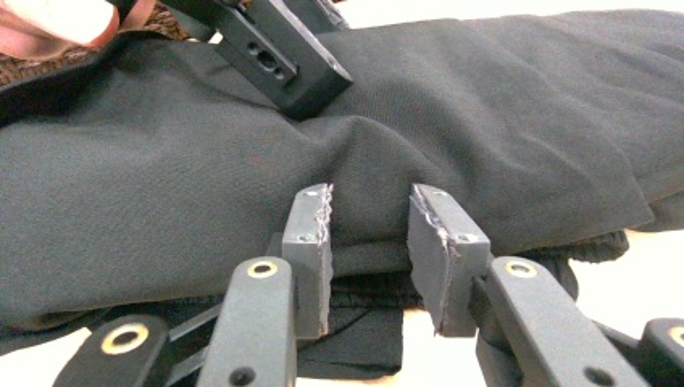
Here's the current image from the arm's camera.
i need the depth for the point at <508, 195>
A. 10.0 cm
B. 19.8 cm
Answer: A. 10.0 cm
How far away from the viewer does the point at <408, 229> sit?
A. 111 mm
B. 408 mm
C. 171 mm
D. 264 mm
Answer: A. 111 mm
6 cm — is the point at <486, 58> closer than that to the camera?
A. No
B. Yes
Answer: A. No
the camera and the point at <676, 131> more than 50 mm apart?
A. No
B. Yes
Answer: B. Yes
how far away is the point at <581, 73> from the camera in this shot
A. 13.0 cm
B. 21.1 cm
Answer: A. 13.0 cm
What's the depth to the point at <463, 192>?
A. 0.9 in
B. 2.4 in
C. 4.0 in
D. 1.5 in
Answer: C. 4.0 in
